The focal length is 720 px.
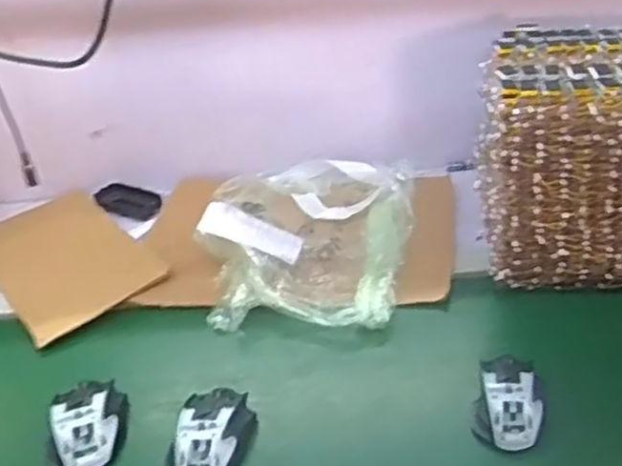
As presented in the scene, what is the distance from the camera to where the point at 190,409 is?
773 mm

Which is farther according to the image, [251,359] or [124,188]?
[124,188]

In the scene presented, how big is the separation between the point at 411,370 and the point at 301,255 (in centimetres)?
24.5

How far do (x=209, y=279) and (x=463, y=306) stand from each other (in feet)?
1.104

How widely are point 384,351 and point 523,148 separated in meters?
0.288

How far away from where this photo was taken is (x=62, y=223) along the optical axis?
1.171 m

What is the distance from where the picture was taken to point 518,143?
0.792 m

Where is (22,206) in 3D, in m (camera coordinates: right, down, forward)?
(-0.443, -0.047, 1.226)

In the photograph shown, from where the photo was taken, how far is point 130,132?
123.4cm

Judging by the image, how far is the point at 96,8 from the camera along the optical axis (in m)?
1.171

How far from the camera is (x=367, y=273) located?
94.4 cm

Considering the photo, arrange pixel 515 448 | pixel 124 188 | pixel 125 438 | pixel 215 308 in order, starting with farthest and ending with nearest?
pixel 124 188, pixel 215 308, pixel 125 438, pixel 515 448

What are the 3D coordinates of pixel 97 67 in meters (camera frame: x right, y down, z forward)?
(-0.327, -0.265, 1.188)

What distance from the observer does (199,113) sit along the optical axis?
4.041 feet

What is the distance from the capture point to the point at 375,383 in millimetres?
813

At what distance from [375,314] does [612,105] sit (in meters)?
0.372

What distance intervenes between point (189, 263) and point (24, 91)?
41.1cm

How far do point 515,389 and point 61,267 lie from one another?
2.140 ft

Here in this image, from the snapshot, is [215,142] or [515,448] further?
[215,142]

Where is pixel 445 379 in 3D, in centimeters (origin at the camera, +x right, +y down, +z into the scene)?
(15.2, 16.1, 78.6)

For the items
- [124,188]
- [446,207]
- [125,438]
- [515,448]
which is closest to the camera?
[515,448]

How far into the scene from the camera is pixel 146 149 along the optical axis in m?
1.247
